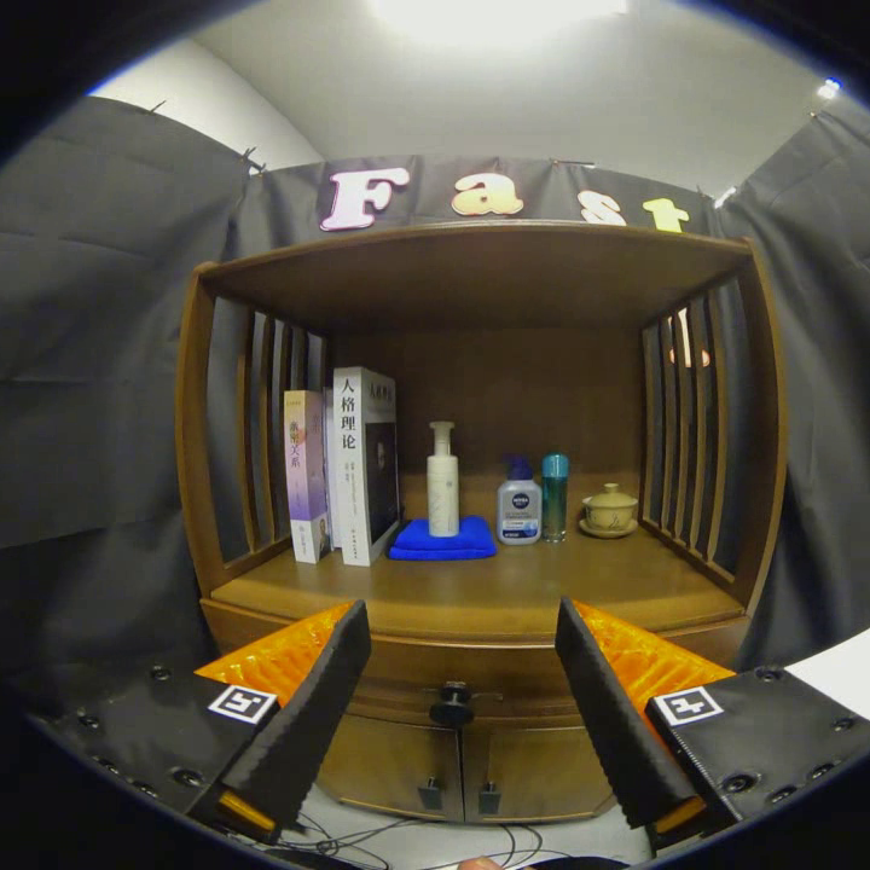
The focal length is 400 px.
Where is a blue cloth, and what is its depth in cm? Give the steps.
Pixel: (471, 545)
Edge pixels: (394, 540), (493, 537)
Span in pixels = sqrt((493 - 394)^2 + (540 - 537)^2) = 99 px
True span: about 12.7 cm
Depth = focal length * true span / span in pixels = 400 * 12.7 / 99 = 51.3 cm
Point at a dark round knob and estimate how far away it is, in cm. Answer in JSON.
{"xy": [450, 714], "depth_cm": 26.5}
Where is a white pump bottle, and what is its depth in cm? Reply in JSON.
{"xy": [440, 463], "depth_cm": 53.7}
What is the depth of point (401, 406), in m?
0.630
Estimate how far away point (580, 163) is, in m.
1.103
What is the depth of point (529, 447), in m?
0.621
